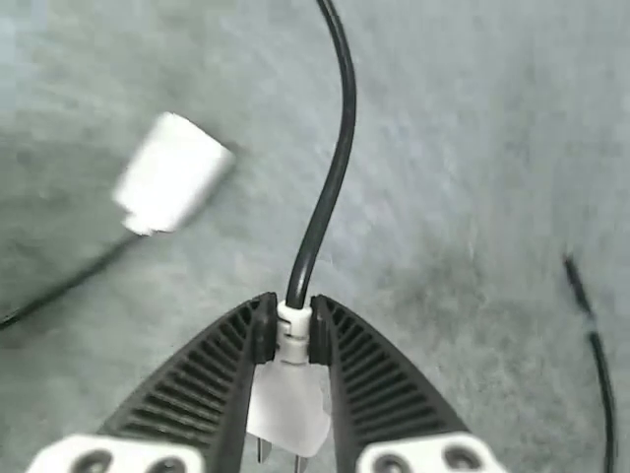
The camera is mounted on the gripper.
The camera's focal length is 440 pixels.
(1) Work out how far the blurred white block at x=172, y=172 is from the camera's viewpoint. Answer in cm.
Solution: Looks like 20.5 centimetres.
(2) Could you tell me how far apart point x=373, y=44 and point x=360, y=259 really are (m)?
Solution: It's about 0.115 metres.
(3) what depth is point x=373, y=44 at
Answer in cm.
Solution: It's about 23.8 centimetres away.
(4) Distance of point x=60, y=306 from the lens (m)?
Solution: 0.219 metres.
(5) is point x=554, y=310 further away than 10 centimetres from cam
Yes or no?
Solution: yes
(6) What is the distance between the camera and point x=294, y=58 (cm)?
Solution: Close to 23.4 centimetres.
